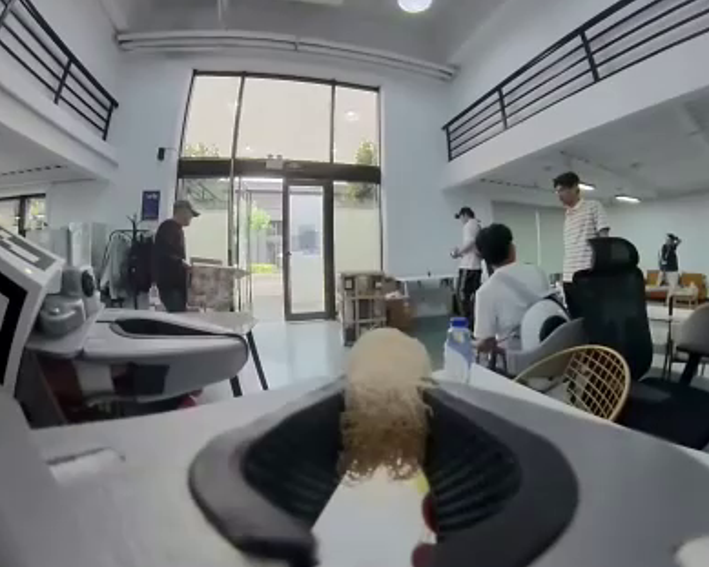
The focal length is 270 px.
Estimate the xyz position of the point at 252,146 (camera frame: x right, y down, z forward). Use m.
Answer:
(-1.827, -2.309, 4.338)

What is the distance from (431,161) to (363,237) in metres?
1.967

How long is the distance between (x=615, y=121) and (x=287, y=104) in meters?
4.972

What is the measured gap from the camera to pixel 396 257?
4.746 metres

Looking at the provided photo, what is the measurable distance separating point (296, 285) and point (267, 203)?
1507 mm

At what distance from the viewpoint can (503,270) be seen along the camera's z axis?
1326 mm

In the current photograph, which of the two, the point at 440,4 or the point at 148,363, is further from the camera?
the point at 440,4

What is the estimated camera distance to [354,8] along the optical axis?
3559 mm

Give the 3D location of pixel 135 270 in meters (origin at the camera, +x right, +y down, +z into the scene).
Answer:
(-3.106, -0.094, 3.464)

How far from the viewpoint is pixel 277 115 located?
4.365 meters

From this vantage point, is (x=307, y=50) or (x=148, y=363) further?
(x=307, y=50)

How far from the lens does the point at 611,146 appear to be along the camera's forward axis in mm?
2476

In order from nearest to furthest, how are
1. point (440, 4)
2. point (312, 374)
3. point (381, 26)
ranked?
point (312, 374), point (440, 4), point (381, 26)

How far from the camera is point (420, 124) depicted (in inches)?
183.09

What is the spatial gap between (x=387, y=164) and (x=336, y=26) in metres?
2.813

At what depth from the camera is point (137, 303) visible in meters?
3.486

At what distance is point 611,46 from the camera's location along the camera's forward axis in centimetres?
148.0

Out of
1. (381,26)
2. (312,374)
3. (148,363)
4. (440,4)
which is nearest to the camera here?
(148,363)

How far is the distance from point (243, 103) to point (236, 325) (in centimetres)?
451.9

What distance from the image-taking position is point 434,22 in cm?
377.3

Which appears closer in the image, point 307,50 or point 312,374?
point 312,374

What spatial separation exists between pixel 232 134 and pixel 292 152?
1.122 m

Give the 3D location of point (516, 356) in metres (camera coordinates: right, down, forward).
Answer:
(0.723, 0.351, 1.121)
